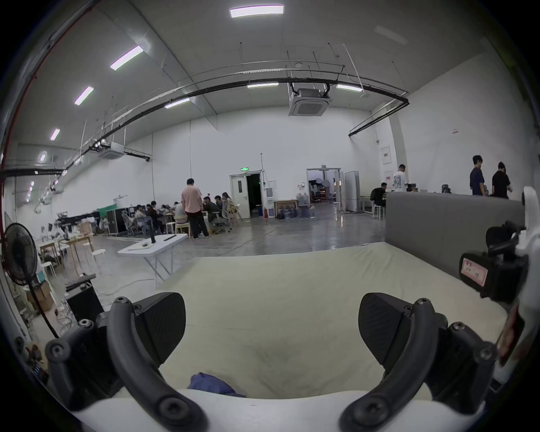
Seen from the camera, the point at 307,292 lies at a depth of 0.82 meters.
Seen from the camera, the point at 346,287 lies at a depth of 0.79 meters.
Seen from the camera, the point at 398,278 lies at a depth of 0.74 meters.
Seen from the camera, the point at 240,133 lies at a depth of 6.67 meters.
